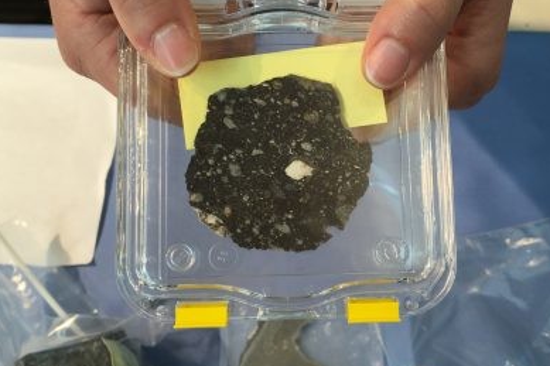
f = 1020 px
Camera distance of the dark meteorite slice located at (276, 166)?
1. 15.9 cm 2. 30.8 cm 3. 8.2 cm
Answer:
2
Determine whether the spot at pixel (354, 236) is located at a distance greater than 68 cm from the camera.
1. No 2. Yes
Answer:
1
depth of the clear plastic container
1. 55.9 cm 2. 101.6 cm 3. 16.9 cm 4. 30.8 cm
Answer:
4
Camera distance of the yellow paper located at (279, 67)?
1. 59.1 cm 2. 32.0 cm
Answer:
2
